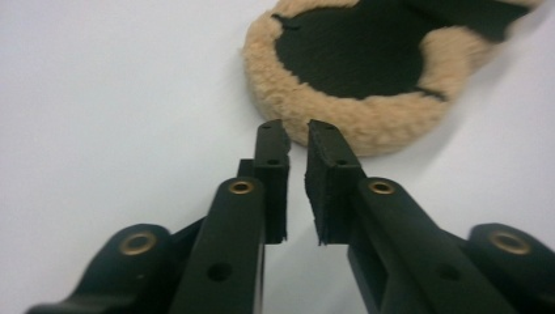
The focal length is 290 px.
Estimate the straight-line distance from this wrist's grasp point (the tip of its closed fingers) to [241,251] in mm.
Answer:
58

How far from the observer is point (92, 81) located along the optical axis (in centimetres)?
19.8

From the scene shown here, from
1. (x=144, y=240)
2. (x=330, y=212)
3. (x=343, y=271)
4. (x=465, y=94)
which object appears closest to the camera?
(x=144, y=240)

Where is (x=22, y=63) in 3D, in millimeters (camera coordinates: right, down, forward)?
(-187, -69, 207)

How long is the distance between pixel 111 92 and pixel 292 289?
6.75 inches

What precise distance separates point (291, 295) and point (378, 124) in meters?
0.093

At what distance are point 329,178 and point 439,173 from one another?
0.112 meters

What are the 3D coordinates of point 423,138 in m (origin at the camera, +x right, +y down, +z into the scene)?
(0.091, -0.012, 0.177)

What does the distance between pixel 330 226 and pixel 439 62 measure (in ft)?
0.466

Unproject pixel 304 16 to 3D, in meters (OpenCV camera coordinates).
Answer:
(0.018, -0.098, 0.197)

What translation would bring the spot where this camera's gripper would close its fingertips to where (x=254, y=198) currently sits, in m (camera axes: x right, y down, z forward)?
(-0.011, 0.015, -0.036)

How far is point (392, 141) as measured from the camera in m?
0.150

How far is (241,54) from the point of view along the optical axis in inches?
8.54

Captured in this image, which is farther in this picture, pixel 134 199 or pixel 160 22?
pixel 160 22

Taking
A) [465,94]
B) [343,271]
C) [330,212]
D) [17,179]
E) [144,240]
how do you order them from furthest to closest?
[465,94] → [17,179] → [343,271] → [330,212] → [144,240]

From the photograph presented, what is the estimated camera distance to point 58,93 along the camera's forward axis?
0.191 meters

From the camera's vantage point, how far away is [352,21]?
0.195 m

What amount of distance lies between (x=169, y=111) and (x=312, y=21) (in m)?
0.113

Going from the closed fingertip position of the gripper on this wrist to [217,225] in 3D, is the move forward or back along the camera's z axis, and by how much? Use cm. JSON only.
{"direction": "back", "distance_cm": 4.5}

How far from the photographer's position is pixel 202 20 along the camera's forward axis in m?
0.242

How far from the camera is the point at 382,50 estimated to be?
7.00 inches

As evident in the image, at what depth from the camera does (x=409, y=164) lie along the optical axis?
16.6 cm

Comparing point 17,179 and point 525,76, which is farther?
point 525,76

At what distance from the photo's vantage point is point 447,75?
0.164m

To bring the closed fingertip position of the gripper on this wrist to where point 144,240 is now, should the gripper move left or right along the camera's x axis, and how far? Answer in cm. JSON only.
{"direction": "left", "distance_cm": 3.4}

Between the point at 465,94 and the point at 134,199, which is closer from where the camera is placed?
the point at 134,199

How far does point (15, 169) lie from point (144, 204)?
0.263 feet
